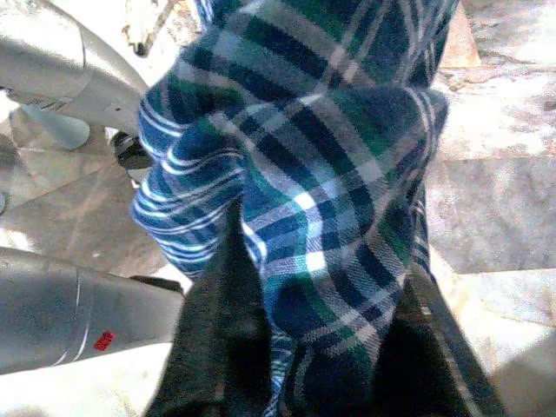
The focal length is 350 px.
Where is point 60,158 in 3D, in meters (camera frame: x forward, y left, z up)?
(0.879, 0.541, 0.116)

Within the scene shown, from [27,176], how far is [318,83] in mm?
1012

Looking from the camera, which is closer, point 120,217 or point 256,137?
point 256,137

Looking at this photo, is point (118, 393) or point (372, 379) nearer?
point (372, 379)

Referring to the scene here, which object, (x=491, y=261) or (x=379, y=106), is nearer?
(x=379, y=106)

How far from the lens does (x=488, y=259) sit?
830mm

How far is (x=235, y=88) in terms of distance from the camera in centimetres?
6.7

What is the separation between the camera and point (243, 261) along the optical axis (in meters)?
0.067

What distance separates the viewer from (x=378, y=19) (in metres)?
0.064

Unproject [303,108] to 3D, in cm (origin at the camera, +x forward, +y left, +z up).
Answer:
(5.9, -0.4, 1.6)

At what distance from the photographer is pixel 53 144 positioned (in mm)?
880

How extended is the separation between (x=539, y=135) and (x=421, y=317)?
111.7 centimetres

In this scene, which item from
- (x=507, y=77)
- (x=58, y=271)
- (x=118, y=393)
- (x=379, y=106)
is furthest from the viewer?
(x=507, y=77)

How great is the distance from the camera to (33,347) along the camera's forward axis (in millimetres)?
253

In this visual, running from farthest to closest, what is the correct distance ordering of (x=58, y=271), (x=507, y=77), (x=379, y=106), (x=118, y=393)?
1. (x=507, y=77)
2. (x=118, y=393)
3. (x=58, y=271)
4. (x=379, y=106)

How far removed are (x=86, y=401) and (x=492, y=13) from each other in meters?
1.472

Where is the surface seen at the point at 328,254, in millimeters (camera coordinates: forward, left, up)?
(56, -8, -8)

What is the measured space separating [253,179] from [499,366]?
926 millimetres

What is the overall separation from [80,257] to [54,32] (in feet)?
2.062

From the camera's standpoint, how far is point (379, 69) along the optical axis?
0.066 meters

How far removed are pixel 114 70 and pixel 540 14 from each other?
49.05 inches

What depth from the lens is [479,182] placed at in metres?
0.885

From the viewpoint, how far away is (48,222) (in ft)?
2.734
